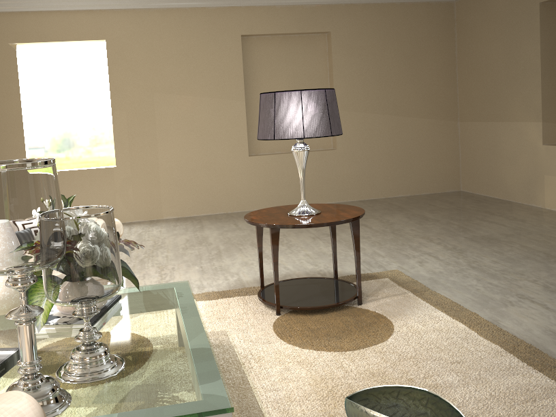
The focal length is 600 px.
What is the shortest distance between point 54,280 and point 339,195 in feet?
17.7

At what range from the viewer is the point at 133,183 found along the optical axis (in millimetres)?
6418

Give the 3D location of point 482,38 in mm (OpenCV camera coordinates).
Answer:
(2230, -1858, 6559)

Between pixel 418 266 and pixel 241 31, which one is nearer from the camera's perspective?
pixel 418 266

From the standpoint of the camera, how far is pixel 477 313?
3147 mm

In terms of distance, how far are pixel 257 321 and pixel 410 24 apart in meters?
4.91

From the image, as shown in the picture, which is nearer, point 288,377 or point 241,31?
point 288,377

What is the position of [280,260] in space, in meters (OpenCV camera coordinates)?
(0.02, 0.38, 4.45)

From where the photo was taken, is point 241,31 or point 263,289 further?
point 241,31

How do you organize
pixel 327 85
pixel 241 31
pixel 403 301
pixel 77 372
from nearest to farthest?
pixel 77 372
pixel 403 301
pixel 241 31
pixel 327 85

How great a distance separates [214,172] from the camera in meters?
6.61

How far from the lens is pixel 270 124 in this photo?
3.17 metres

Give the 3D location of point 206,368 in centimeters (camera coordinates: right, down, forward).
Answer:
(-71, 158, 608)

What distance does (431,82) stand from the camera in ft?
23.2

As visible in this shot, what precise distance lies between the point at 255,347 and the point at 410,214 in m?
3.51

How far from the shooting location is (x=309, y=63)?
22.4 feet

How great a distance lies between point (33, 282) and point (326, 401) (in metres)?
1.18

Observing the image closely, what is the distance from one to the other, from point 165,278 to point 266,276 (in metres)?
0.70

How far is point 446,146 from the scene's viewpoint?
284 inches

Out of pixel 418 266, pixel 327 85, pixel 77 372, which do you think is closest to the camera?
pixel 77 372

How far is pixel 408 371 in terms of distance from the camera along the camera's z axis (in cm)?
249

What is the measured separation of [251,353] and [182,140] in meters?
4.08

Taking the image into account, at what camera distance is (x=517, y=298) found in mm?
3343
